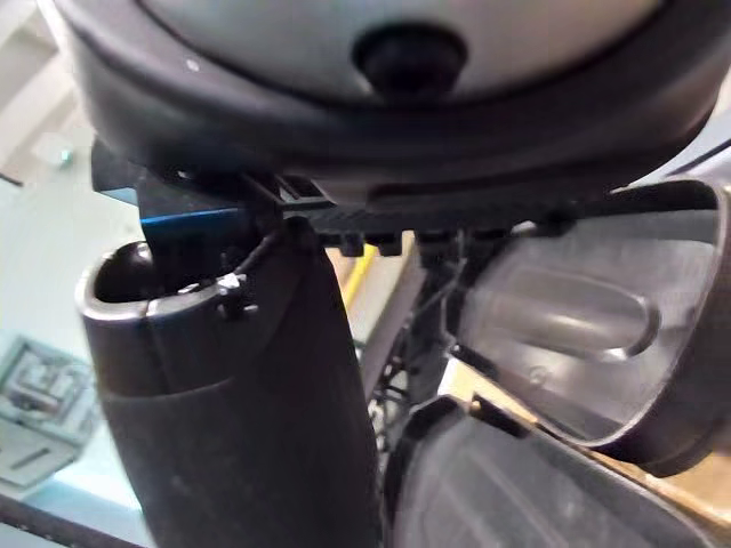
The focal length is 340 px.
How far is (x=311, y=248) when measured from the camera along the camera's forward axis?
2.52 inches

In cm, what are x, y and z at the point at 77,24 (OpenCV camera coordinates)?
(-3.9, -3.4, 4.5)

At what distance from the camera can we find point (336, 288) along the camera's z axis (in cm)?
7.0

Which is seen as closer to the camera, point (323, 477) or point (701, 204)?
point (323, 477)

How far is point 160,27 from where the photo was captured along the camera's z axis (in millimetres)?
45

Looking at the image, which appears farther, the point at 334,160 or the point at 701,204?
the point at 701,204

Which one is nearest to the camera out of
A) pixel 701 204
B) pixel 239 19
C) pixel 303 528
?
pixel 239 19

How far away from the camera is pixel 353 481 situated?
7.3cm

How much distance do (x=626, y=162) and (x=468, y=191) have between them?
0.028 metres

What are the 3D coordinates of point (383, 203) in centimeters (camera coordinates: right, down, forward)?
(0.2, -1.5, 6.8)

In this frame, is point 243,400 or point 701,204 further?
point 701,204

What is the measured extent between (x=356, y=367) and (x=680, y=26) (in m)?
0.077

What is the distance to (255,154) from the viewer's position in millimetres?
54

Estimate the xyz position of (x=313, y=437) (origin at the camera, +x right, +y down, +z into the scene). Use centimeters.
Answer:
(-1.1, 2.9, 6.3)

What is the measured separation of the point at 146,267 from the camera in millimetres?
61

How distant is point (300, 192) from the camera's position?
0.067 m

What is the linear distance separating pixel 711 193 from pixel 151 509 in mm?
245

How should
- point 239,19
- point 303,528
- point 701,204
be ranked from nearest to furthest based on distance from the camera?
point 239,19 → point 303,528 → point 701,204

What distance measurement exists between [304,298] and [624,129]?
0.059 m

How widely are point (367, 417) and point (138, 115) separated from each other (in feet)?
0.232

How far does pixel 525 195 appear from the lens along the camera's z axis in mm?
68

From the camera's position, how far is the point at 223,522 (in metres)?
0.059
